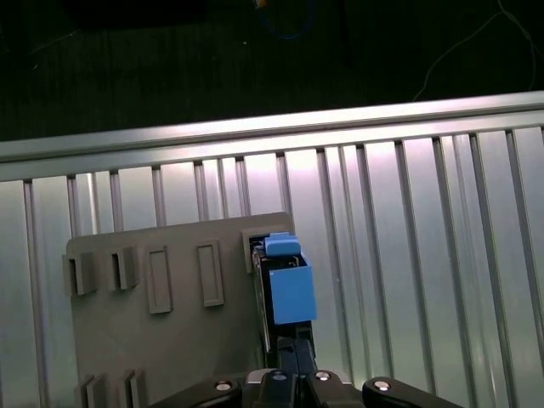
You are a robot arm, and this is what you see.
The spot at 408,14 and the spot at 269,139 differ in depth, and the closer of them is the spot at 269,139.
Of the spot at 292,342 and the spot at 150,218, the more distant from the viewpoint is the spot at 150,218.
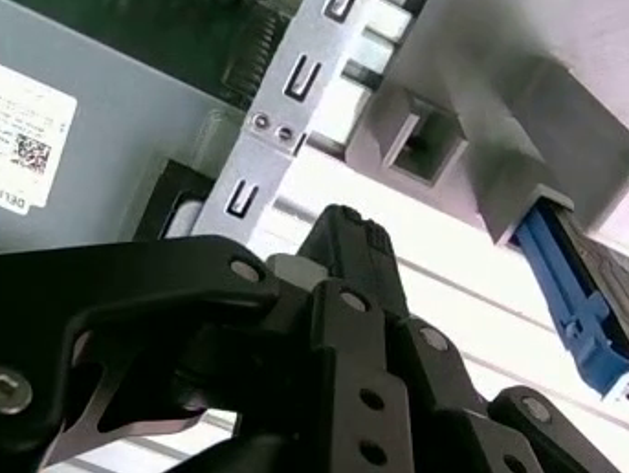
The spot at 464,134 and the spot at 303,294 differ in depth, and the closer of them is the spot at 303,294.
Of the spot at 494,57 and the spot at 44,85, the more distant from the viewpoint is the spot at 494,57.
